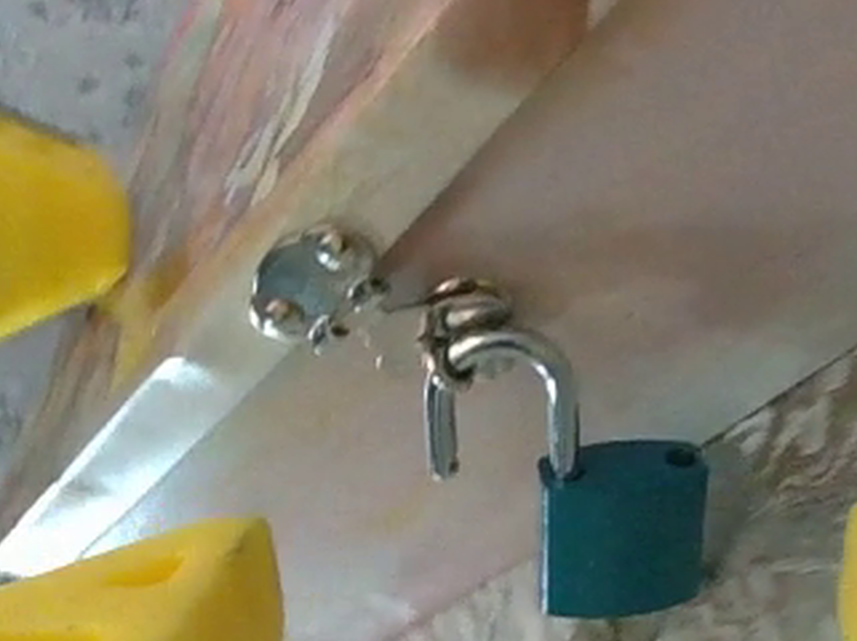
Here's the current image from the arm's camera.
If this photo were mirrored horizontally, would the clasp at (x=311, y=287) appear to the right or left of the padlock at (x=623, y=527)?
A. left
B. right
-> B
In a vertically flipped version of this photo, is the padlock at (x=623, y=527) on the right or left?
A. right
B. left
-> A
